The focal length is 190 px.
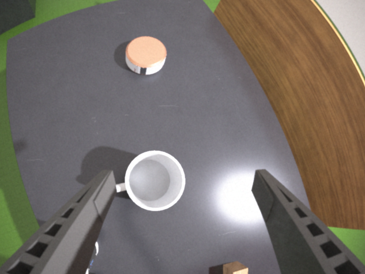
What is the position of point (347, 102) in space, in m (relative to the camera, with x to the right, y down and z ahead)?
(0.429, -0.089, 0.349)

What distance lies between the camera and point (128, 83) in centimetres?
36.3

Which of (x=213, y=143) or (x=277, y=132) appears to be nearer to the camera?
(x=213, y=143)

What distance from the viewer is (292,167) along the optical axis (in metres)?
0.431

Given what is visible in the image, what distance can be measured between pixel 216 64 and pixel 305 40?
0.272m

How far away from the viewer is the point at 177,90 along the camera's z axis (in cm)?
38.8

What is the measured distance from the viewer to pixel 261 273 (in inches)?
13.61

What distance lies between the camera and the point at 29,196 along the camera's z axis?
0.857 ft

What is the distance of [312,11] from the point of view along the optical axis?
327mm

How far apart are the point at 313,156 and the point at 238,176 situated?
1.106 feet

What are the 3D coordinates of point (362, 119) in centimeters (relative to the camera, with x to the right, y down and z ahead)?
(45.8, -4.3, 32.2)

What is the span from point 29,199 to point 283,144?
0.586 m

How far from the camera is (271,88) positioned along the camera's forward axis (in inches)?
23.09

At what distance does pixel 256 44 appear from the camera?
55.8cm

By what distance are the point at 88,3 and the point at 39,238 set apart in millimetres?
1709

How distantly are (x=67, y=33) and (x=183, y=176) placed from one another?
0.426 metres

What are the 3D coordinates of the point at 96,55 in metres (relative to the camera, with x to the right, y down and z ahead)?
(-0.188, -0.181, 0.358)

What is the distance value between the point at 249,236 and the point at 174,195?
225 mm

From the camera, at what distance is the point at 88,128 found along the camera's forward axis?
1.058 feet
